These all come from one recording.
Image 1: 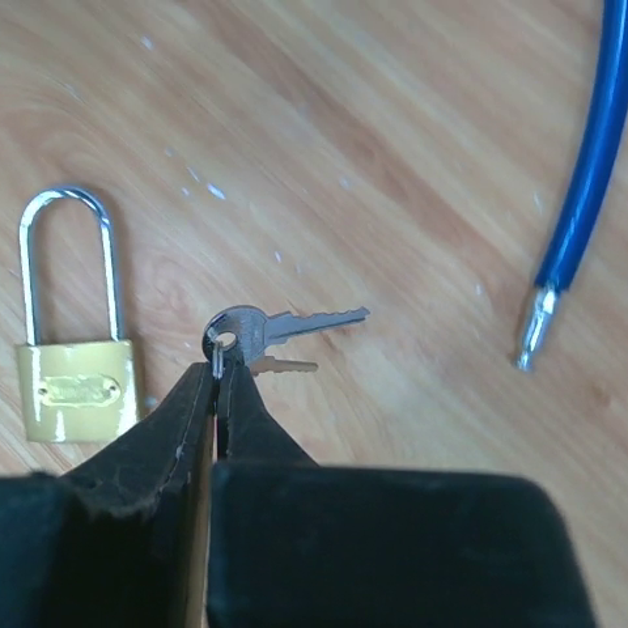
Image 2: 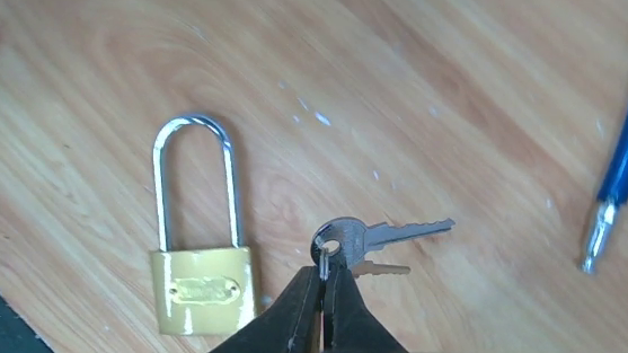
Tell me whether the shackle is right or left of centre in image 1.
Left.
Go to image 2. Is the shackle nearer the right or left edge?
Left.
